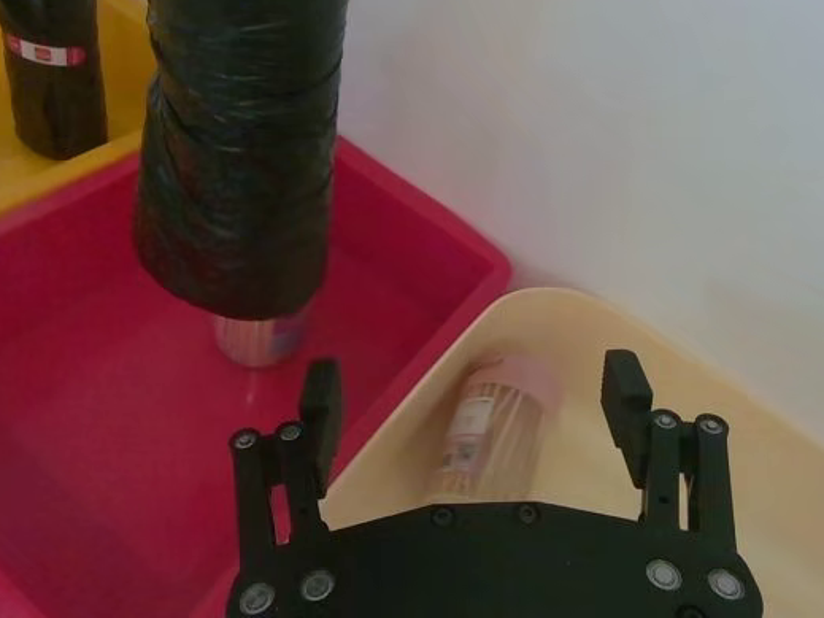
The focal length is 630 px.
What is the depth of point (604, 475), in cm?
31.7
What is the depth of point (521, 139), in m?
0.315
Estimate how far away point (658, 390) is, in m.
0.299
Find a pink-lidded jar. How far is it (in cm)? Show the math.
Location: (512, 394)
Opposite edges: (451, 420), (539, 450)
Apparent size = sqrt((539 - 451)**2 + (450 - 420)**2) = 93 px
Actual size ~ 4.3 cm
Distance from the camera = focal length * actual size / apparent size = 630 * 4.3 / 93 = 29.1 cm
